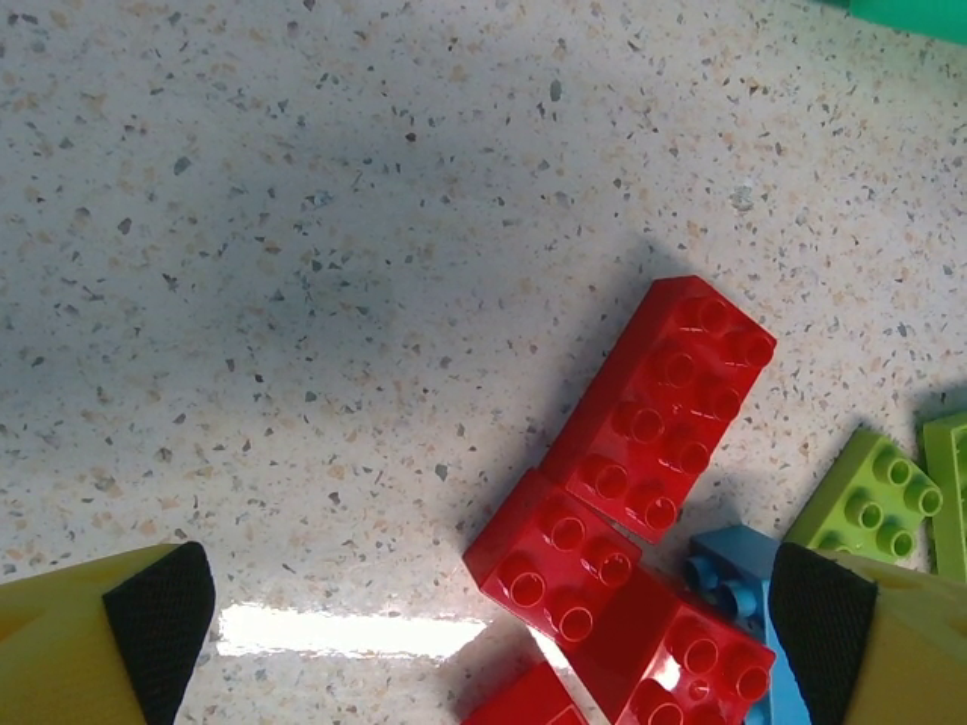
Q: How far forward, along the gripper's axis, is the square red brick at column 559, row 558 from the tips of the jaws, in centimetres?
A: 3.9cm.
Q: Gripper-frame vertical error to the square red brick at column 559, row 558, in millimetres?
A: Down 36mm.
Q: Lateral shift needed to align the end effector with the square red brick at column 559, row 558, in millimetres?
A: Right 17mm.
